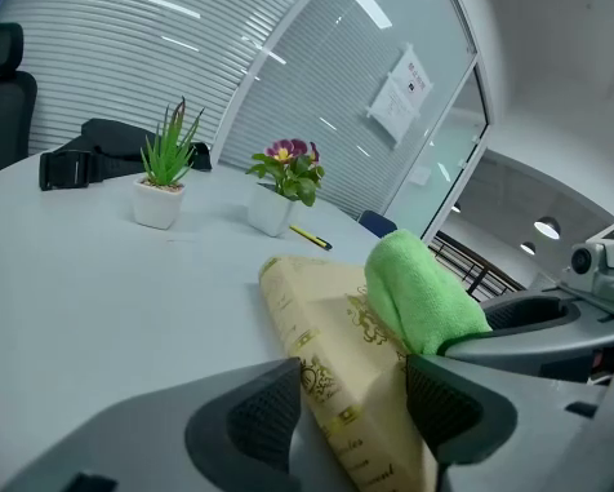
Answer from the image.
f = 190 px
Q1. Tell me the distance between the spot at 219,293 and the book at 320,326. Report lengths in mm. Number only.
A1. 97

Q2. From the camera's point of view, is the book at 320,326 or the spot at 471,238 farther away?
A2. spot at 471,238

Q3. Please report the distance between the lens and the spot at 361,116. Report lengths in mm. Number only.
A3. 846

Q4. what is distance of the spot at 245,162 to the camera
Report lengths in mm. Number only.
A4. 756

